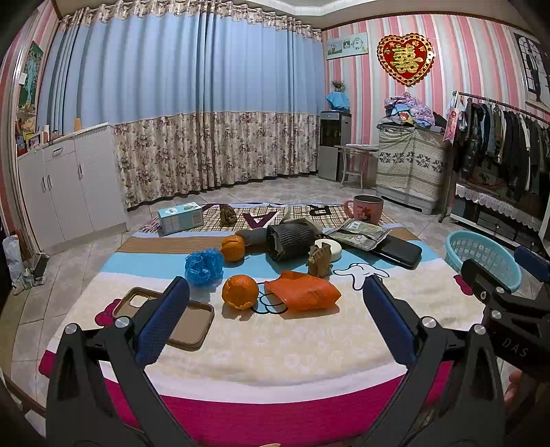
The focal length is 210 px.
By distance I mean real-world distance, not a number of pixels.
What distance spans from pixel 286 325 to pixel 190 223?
35.8 centimetres

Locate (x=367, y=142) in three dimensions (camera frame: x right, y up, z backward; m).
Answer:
(1.305, 1.081, -2.666)

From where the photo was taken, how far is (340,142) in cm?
274.8

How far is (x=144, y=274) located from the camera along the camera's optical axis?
32.2 centimetres

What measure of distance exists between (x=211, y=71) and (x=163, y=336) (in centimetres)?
267.3

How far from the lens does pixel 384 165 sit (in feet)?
6.916

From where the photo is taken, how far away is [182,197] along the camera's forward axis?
7.543 ft

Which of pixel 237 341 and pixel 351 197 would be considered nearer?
pixel 237 341

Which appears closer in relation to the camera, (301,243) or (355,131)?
(301,243)

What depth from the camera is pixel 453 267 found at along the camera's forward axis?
0.314m

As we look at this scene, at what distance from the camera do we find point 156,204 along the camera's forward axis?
208.6 centimetres

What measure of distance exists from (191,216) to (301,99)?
289.8 centimetres

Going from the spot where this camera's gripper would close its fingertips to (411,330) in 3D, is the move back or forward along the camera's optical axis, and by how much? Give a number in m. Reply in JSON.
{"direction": "back", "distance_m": 0.073}

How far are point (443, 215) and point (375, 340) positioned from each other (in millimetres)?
2254

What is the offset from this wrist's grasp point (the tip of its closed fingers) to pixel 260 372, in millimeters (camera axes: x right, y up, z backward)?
(-15, -125, -47)

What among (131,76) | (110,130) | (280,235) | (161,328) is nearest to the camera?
(161,328)

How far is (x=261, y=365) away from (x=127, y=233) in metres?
1.779

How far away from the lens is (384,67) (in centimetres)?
201.6

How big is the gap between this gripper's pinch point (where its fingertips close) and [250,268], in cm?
23.8

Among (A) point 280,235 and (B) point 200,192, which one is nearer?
(A) point 280,235

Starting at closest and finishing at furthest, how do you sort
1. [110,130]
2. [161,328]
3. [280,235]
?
[161,328] → [280,235] → [110,130]

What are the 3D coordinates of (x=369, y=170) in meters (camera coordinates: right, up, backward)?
(1.252, 0.648, -2.584)

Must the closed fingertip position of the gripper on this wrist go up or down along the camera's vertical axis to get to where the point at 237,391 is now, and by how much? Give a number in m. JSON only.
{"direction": "down", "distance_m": 0.136}

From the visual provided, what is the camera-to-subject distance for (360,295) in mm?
284

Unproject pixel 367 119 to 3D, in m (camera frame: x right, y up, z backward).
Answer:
(1.301, 1.382, -2.538)

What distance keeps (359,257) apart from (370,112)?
2836 millimetres

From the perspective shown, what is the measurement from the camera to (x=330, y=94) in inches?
103.42
